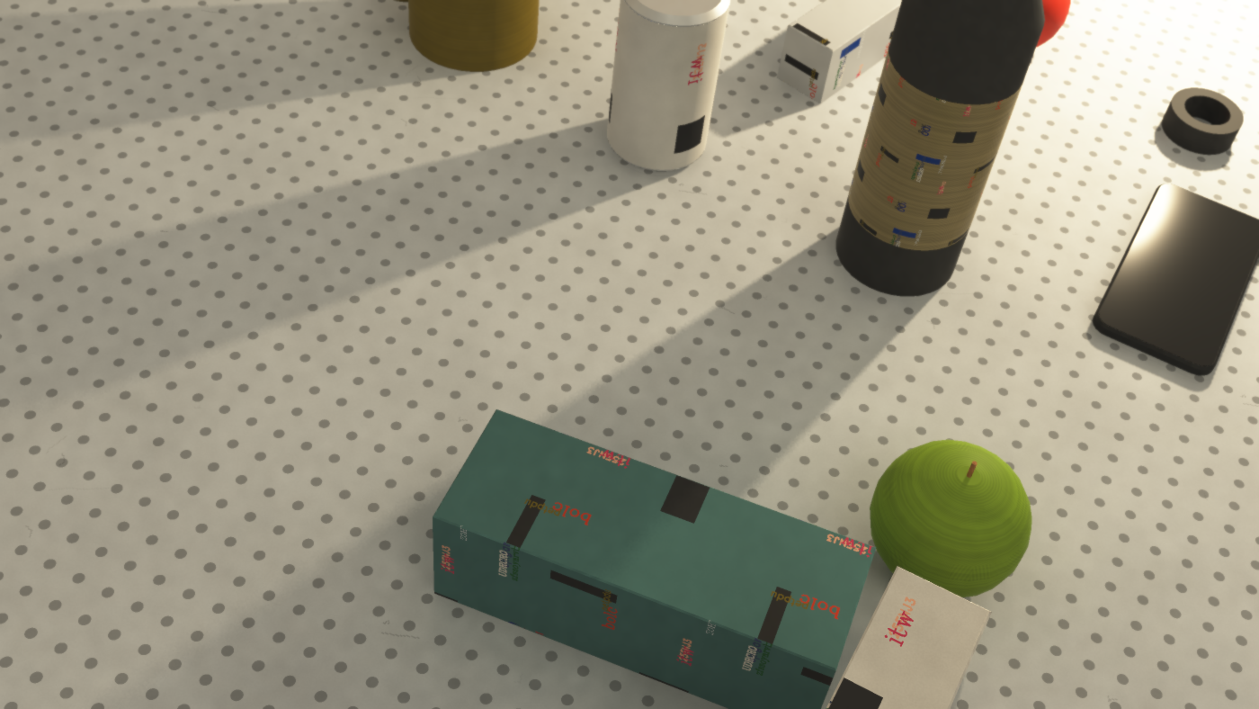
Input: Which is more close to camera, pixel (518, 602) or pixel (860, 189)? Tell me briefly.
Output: Depth-wise, of pixel (518, 602) and pixel (860, 189), the nearer is pixel (518, 602).
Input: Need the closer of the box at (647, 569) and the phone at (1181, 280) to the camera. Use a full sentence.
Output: The nearer to the camera, of the box at (647, 569) and the phone at (1181, 280), is the box.
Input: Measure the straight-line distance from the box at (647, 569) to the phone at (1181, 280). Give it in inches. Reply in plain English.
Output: Straight-line distance, the box at (647, 569) to the phone at (1181, 280): 17.4 inches.
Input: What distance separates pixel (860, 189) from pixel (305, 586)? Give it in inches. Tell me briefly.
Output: Pixel (860, 189) and pixel (305, 586) sit about 15.4 inches from each other.
